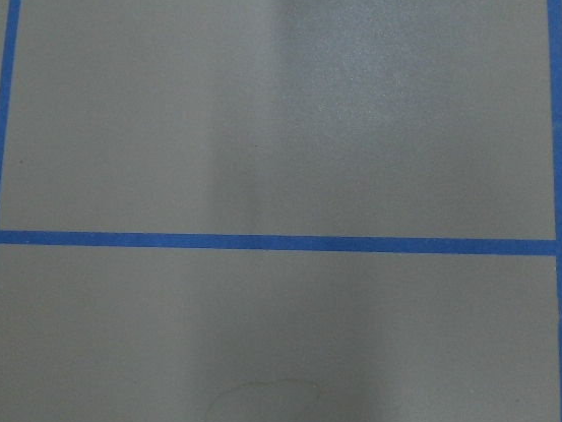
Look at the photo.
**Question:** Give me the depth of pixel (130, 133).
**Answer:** 13.7 in

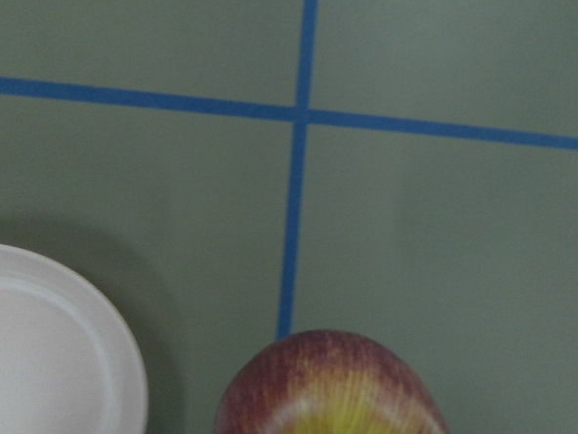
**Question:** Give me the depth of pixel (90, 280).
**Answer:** 11.4 in

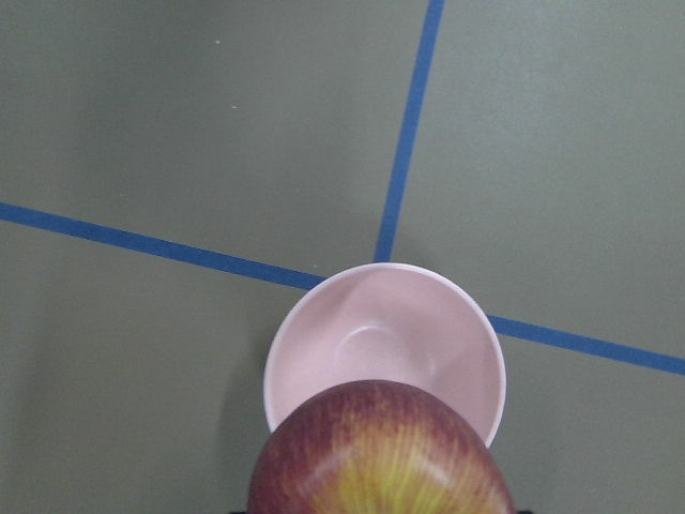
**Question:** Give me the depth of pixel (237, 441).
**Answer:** 11.7 in

